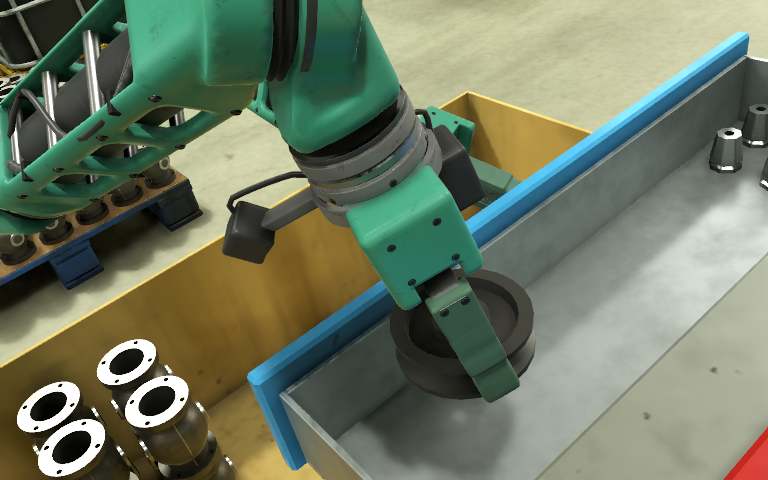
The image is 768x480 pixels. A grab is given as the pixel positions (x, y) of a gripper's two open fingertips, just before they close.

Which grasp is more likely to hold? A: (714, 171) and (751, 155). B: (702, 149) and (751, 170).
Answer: A

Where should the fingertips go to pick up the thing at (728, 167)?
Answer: [[709, 176], [747, 144]]

